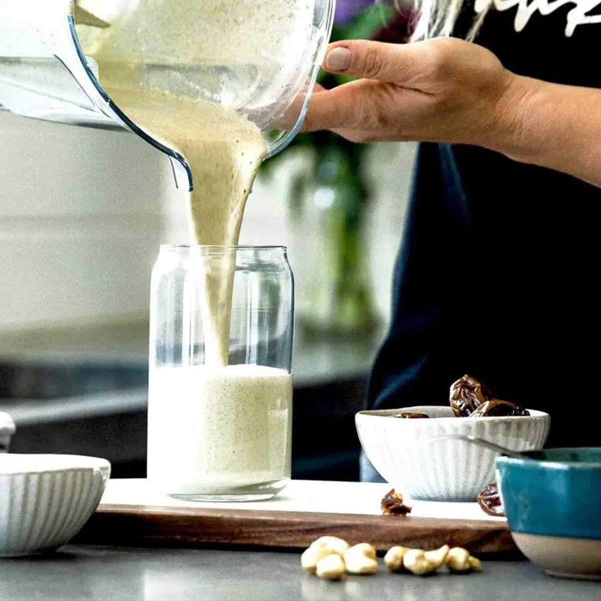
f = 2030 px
<question>is the clear glass tumbler closer than 70 cm to the camera
Return JSON.</question>
<answer>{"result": false}</answer>
<question>Can you tell how much farther the camera is from the spot at pixel [427, 350] than from the cashew nut @ [332, 544]? (in cm) Return JSON.</question>
<answer>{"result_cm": 48.6}</answer>
<question>Find the depth of the white ribbed bowl @ [447, 456]. (in cm) Return JSON.</question>
<answer>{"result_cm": 112.6}</answer>
<question>what is distance of the dried date @ [499, 409] to the camera
(in cm) Return JSON.</question>
<answer>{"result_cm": 114.3}</answer>
<question>How far away does the spot at pixel [195, 147] sit from the point where this was shot? (in cm) Return JSON.</question>
<answer>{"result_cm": 113.6}</answer>
<question>distance camera the spot at pixel [210, 18]
(in cm) Return JSON.</question>
<answer>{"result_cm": 110.5}</answer>
